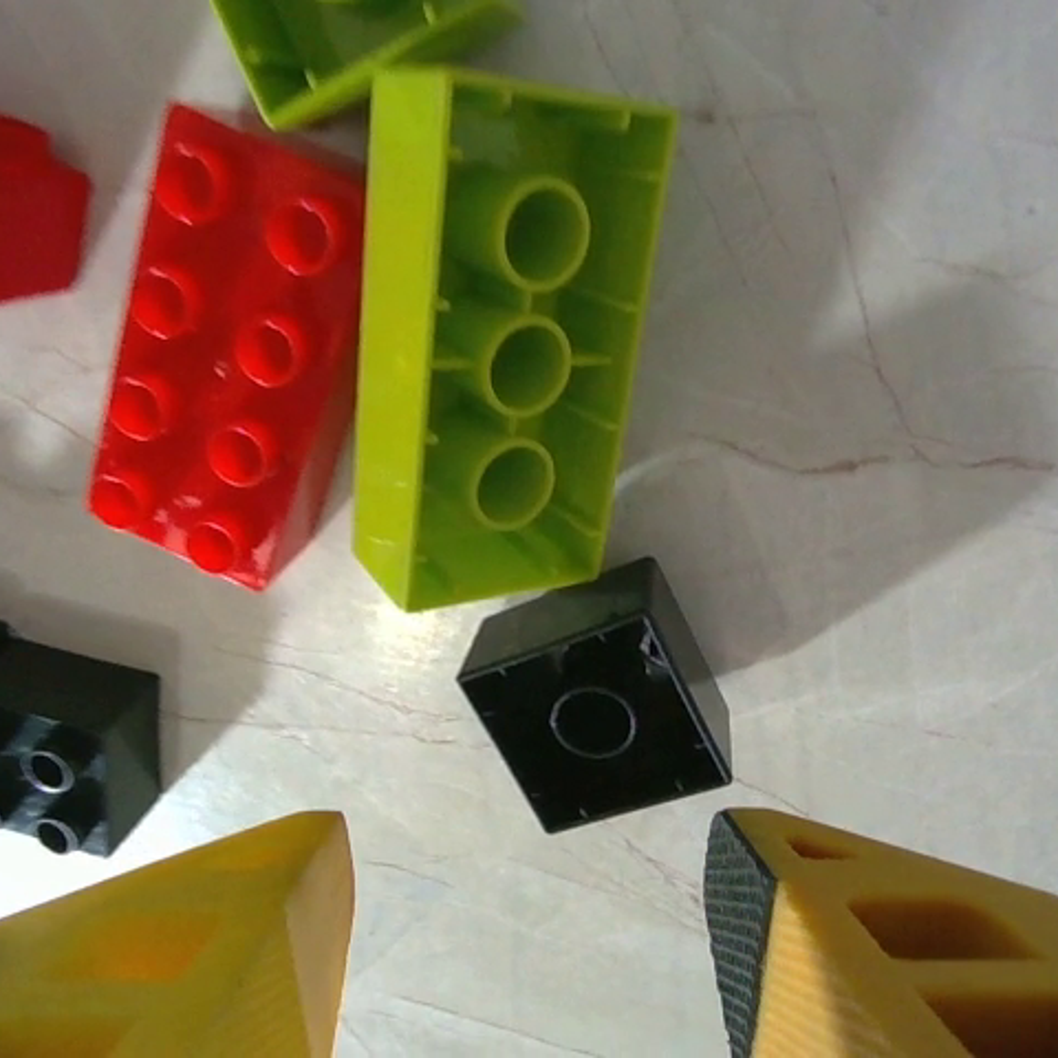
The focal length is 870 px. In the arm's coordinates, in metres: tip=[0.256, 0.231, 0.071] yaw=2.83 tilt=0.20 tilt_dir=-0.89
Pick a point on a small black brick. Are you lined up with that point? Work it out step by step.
Small black brick: pixel (594, 691)
Going straight down, the gripper lands at: (571, 682)
Offset right in the image ≈ 0.003 m
Offset up in the image ≈ -0.001 m
Image right, in the arm's axes = (cos(yaw), sin(yaw)) = (cos(2.83), sin(2.83)) = (-0.952, 0.307)
Image up, in the arm's axes = (-sin(yaw), cos(yaw)) = (-0.307, -0.952)
Move = offset right × image right + offset up × image up = 0.003 × (-0.952, 0.307) + (-0.001) × (-0.307, -0.952) = (-0.003, 0.002) m
Goal = tip + move = (0.256, 0.231) + (-0.003, 0.002) = (0.253, 0.233) m
Length of the move = √((-0.003)² + 0.002²) = 0.004 m
Lined up (within 0.02 m)? 0.004 < 0.02, so yes
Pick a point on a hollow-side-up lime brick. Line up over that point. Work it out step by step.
Hollow-side-up lime brick: pixel (512, 331)
Going straight down, the gripper lands at: (571, 682)
Offset right in the image ≈ -0.008 m
Offset up in the image ≈ 0.051 m
Image right, in the arm's axes = (cos(yaw), sin(yaw)) = (cos(2.83), sin(2.83)) = (-0.952, 0.307)
Image up, in the arm's axes = (-sin(yaw), cos(yaw)) = (-0.307, -0.952)
Move = offset right × image right + offset up × image up = -0.008 × (-0.952, 0.307) + 0.051 × (-0.307, -0.952) = (-0.008, -0.051) m
Goal = tip + move = (0.256, 0.231) + (-0.008, -0.051) = (0.248, 0.180) m
Length of the move = √((-0.008)² + (-0.051)²) = 0.052 m
Already lined up (within 0.02 m)? 0.052 ≥ 0.02, so no
